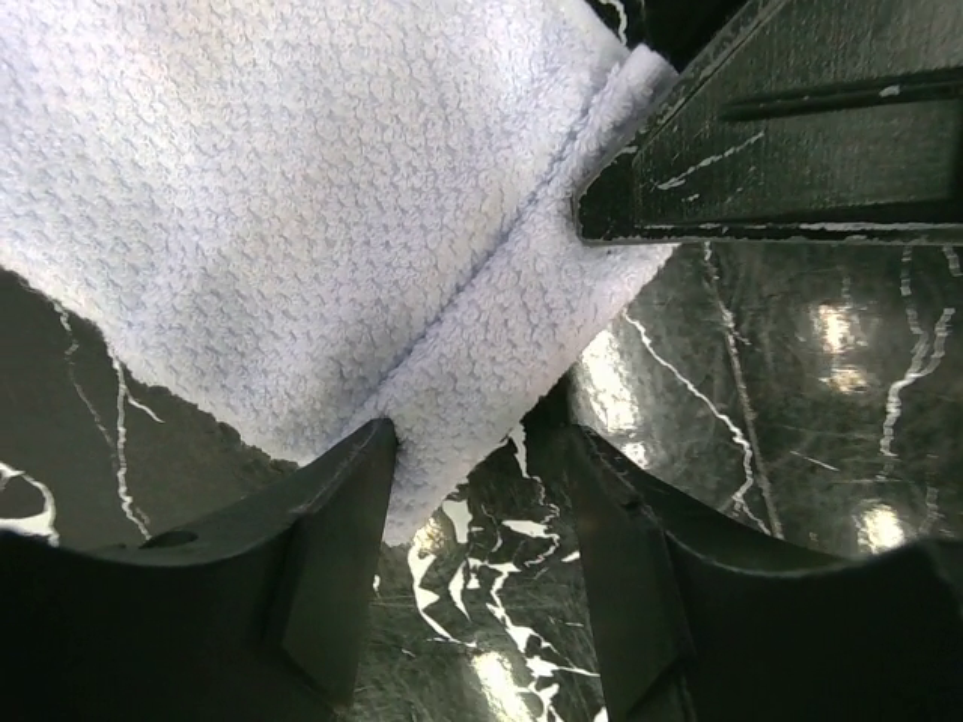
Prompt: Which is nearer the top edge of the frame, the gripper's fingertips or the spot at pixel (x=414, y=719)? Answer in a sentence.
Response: The gripper's fingertips are nearer the top of the frame than the spot at pixel (x=414, y=719).

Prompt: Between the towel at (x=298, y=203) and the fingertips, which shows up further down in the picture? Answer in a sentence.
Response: In the picture, the fingertips appear further down.

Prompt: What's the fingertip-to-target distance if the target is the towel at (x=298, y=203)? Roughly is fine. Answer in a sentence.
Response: The gap from the gripper tips to the towel at (x=298, y=203) is around 72 mm.

